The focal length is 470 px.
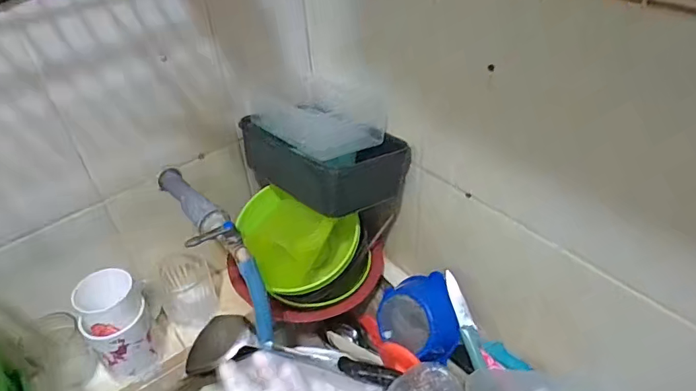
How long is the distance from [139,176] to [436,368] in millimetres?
453

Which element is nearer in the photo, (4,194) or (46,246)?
(4,194)

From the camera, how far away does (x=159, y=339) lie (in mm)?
709

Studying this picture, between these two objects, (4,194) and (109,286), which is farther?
(109,286)

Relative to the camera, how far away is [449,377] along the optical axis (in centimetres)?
56.0

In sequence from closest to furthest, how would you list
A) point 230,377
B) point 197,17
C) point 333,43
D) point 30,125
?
point 230,377
point 30,125
point 197,17
point 333,43

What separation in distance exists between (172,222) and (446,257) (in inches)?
16.17

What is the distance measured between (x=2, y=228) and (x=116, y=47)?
0.836 feet

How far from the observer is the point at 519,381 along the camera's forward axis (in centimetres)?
60.2

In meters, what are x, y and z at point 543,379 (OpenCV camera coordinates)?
(0.244, 0.230, 0.592)

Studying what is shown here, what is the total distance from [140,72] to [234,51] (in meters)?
0.123

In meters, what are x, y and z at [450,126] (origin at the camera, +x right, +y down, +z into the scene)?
(0.116, -0.079, 0.541)

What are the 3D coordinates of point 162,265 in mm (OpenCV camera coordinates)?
(-283, 106, 721)

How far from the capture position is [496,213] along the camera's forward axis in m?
0.557

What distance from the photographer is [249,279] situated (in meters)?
0.539

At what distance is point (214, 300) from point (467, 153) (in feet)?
1.512

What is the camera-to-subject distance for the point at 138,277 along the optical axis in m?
0.694

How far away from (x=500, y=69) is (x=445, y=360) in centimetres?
40.4

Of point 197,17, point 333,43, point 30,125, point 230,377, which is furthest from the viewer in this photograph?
point 333,43

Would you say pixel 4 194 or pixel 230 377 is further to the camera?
pixel 4 194

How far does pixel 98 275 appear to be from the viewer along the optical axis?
597mm

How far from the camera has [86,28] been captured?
0.507m

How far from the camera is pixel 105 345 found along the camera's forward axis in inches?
23.85
